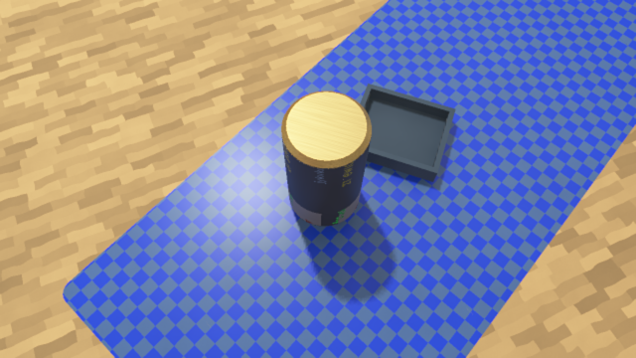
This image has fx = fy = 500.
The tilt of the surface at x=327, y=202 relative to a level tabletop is 90 degrees.
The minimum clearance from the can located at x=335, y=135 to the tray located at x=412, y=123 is 15 mm.
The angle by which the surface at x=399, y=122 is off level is 0 degrees.
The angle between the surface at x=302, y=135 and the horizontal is 0 degrees.
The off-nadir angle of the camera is 26 degrees.
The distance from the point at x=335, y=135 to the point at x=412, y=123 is 167 mm.
